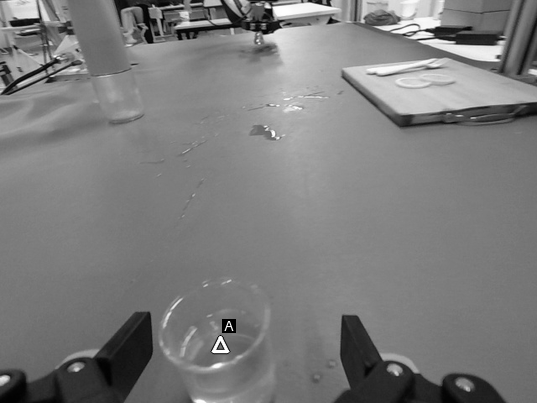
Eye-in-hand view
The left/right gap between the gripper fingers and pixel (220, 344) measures 1.8 cm to the left.
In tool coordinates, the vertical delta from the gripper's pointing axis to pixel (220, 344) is 2.5 cm down.
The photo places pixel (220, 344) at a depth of 18.8 cm.
